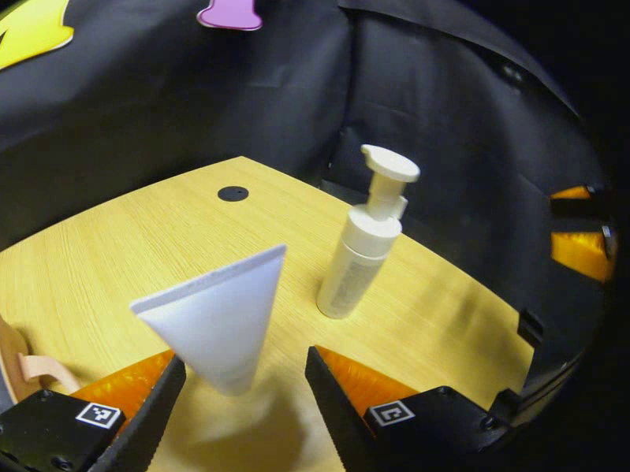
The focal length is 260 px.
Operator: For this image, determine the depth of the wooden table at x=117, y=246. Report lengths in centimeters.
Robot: 24.8
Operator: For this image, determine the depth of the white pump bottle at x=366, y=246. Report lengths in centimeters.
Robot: 18.5
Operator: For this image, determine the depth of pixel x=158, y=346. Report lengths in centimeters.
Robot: 17.3
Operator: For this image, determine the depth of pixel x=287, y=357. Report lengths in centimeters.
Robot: 20.5
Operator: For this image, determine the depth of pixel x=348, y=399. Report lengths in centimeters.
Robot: 8.7
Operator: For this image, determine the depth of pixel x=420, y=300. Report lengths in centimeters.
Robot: 31.4
